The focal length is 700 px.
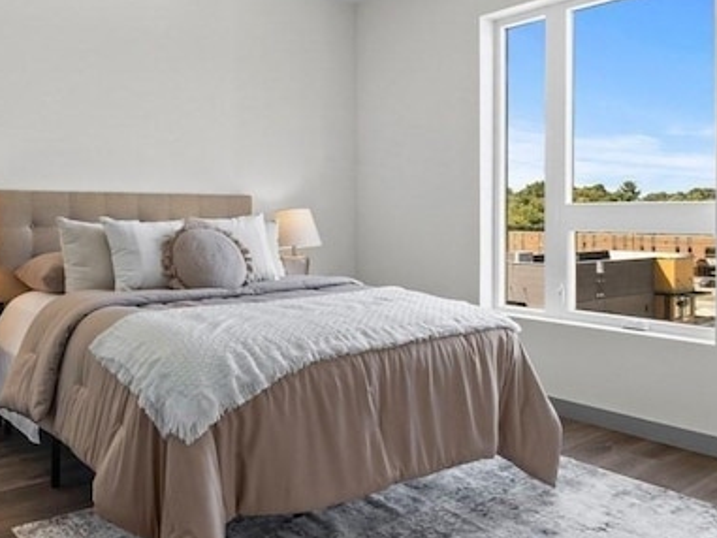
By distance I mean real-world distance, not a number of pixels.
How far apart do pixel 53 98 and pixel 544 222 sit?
288cm

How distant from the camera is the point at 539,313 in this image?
13.9 ft

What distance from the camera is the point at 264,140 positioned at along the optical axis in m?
4.64

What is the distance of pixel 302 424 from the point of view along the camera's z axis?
2.14m

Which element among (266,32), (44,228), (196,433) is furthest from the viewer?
(266,32)

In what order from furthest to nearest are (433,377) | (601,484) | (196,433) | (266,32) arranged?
(266,32) > (601,484) > (433,377) > (196,433)

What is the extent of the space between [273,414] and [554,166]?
2.63 meters

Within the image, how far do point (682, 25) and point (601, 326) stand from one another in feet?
5.24

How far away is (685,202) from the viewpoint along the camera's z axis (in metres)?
3.56

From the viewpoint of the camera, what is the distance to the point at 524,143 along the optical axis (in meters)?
4.33

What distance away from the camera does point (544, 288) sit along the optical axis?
13.8ft

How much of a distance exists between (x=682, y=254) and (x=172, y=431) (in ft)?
9.13

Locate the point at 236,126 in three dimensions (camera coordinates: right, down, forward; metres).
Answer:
(-0.80, -0.93, 4.47)

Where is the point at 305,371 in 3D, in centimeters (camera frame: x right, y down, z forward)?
(-17, 31, 217)

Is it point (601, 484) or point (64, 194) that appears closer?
point (601, 484)

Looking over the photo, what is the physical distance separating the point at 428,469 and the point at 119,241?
173 centimetres

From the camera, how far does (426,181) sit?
15.4ft

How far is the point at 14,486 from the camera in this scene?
2.77 metres

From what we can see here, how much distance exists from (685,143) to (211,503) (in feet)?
9.59

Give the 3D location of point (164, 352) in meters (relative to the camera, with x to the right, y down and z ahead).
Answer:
(-0.57, 0.25, 2.04)

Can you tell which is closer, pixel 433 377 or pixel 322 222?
pixel 433 377

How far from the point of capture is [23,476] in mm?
2872

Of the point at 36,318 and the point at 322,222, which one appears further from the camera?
the point at 322,222
